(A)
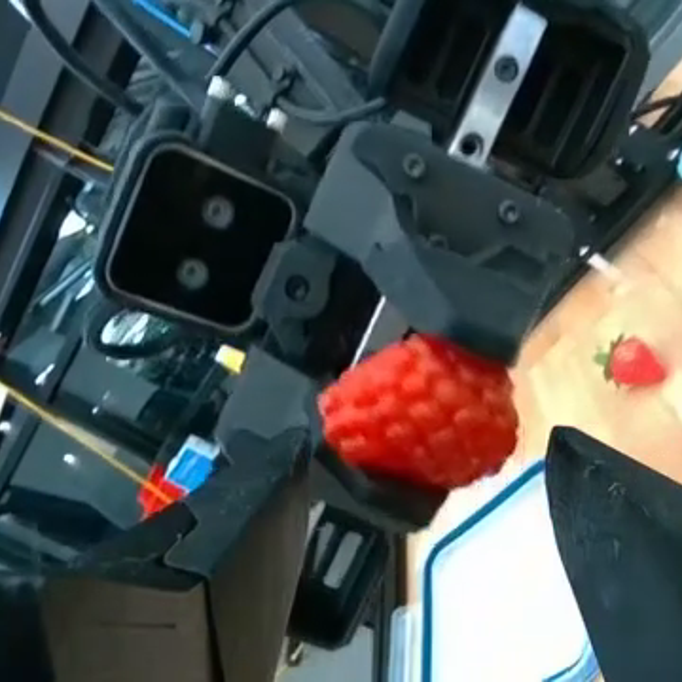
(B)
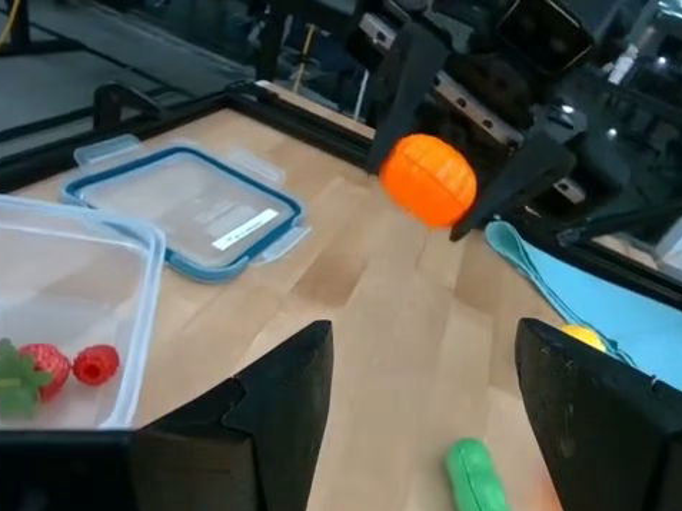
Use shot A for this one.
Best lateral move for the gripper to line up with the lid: right.
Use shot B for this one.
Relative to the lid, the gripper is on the right.
